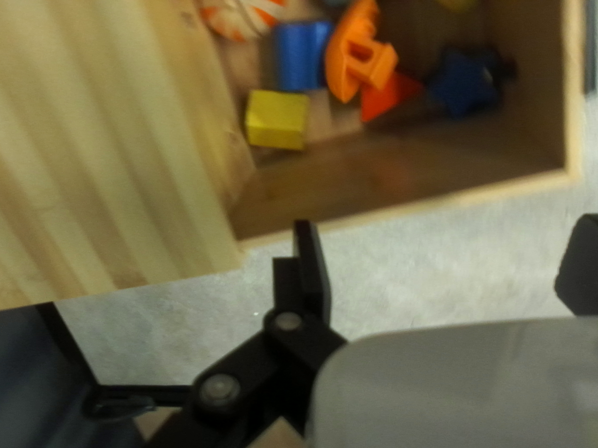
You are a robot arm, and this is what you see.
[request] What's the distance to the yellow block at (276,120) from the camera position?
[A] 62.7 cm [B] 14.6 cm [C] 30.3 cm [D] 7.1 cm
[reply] C
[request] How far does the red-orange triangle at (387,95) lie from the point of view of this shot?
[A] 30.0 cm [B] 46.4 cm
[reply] A
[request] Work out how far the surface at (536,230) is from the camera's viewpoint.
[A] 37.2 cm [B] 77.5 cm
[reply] A
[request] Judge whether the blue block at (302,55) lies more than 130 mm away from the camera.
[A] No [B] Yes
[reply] B
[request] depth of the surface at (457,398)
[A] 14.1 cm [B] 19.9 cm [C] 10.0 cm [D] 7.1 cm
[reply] D
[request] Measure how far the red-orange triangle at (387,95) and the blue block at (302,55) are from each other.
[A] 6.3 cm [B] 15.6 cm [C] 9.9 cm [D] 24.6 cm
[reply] A
